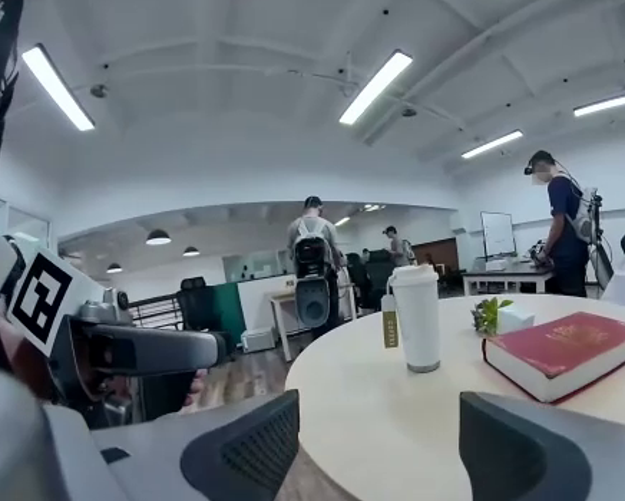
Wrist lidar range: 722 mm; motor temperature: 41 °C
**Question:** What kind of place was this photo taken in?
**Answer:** An indoor office or lab

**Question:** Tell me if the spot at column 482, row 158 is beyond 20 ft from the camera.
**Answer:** no

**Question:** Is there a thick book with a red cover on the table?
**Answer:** Yes, a thick red book is lying on the table.

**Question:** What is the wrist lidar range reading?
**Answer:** 722 mm

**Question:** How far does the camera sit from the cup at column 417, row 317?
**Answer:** 1 ft

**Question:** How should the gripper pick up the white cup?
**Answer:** Grip it gently around the middle and keep it upright in case there is liquid inside.

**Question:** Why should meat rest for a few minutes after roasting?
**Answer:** Resting helps the meat hold on to its juices when it is cut.

